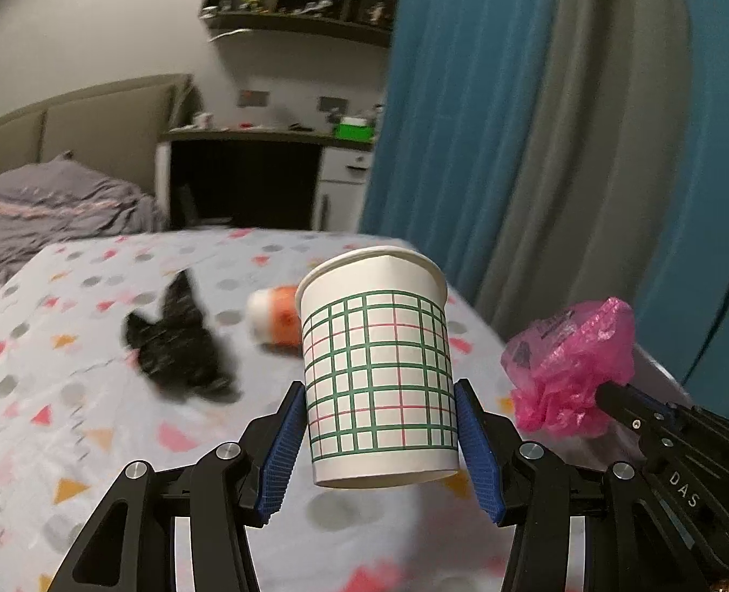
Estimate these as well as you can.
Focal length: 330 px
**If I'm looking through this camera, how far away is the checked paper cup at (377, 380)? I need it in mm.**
99

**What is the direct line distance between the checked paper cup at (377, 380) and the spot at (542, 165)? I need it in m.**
0.546

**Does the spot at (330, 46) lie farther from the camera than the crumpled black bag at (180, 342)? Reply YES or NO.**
YES.

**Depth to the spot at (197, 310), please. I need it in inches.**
10.3

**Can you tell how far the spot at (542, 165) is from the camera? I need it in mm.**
477

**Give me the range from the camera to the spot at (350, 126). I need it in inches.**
60.8

